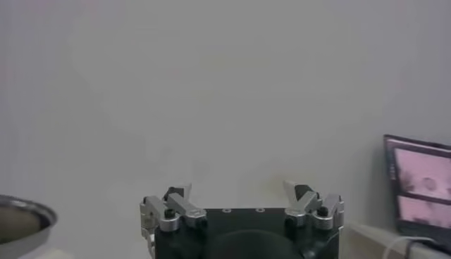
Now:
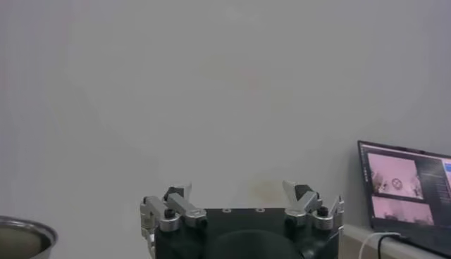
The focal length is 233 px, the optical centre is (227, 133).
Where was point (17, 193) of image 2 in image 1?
[30, 175]
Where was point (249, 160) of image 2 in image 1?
[263, 152]
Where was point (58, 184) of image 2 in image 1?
[69, 169]
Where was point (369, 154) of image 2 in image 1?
[398, 150]
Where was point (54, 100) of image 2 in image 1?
[67, 85]
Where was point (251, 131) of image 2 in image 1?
[265, 121]
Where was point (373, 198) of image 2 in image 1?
[401, 198]
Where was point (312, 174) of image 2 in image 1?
[331, 169]
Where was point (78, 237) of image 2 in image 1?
[86, 223]
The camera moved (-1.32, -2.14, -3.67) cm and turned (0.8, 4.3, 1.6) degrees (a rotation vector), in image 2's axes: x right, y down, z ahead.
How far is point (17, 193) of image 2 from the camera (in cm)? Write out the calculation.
Match in image 1: (30, 175)
Lens distortion: small
Corrected for the turn = (30, 175) rotated by (-0.8, -4.3, -1.6) degrees = (-1, 188)
Parallax in x = -1 − 17 = -18 px
Pixels from centre = -1 − 227 = -228 px
Depth = (focal length × move right − pixels from centre × move ahead) ÷ parallax = (233 × (-1.32) − (-228) × (-3.67)) ÷ (-18) = (-307.56 − 836.76) ÷ (-18) = -1144.32 ÷ (-18) = 63.6 cm
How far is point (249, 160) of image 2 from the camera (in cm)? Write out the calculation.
Match in image 1: (263, 152)
Lens distortion: small
Corrected for the turn = (263, 152) rotated by (-0.8, -4.3, -1.6) degrees = (246, 154)
Parallax in y = 154 − 160 = -6 px, too small to triangulate
Estimated depth ≈ 68.8 cm
